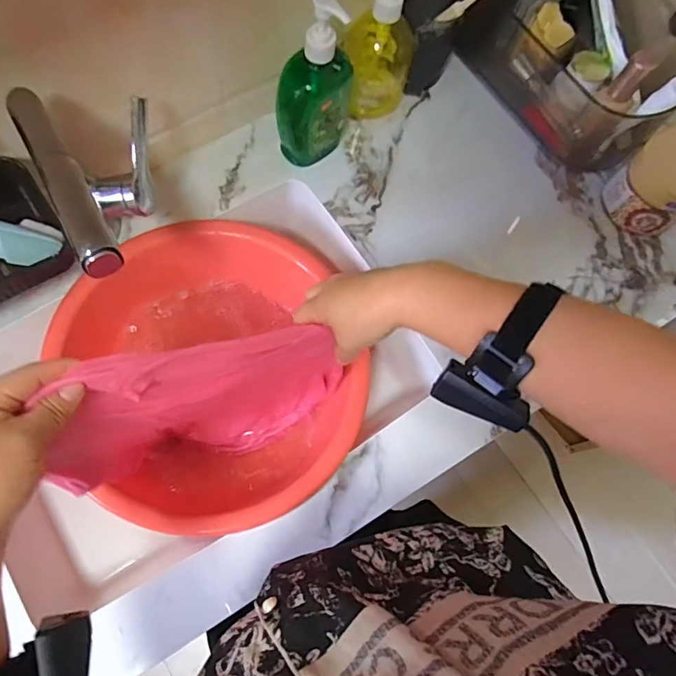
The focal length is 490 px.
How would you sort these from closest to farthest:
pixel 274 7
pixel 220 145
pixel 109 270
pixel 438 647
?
pixel 438 647 < pixel 109 270 < pixel 274 7 < pixel 220 145

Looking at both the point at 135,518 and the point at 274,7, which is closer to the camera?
the point at 135,518

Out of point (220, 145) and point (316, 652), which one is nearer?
point (316, 652)

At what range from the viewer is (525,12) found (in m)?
0.64

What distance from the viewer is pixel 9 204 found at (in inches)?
19.04

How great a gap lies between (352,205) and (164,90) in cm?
25.1

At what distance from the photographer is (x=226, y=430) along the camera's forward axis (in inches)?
23.71

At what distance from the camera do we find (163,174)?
627 mm

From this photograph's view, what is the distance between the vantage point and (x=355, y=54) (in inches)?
25.69

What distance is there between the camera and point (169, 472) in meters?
0.55

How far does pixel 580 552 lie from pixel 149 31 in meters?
1.47

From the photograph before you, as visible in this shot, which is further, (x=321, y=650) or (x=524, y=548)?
(x=524, y=548)

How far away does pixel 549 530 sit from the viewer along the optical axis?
1365mm

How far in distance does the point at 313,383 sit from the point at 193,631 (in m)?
0.29

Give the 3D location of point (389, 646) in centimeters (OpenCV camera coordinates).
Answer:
(2.9, 17.7, 26.9)

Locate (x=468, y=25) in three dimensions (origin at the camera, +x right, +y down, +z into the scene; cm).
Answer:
(15.5, -38.1, 67.7)

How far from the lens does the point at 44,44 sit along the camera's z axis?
0.43 meters

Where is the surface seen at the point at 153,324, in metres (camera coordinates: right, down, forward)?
(-0.247, -0.016, 0.635)

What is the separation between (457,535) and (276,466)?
0.24 m

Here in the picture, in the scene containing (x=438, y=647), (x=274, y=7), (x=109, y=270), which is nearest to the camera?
(x=438, y=647)

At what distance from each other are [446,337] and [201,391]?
21.5 centimetres

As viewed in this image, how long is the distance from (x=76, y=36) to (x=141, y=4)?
6.4 cm

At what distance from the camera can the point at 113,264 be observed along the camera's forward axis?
1.177ft
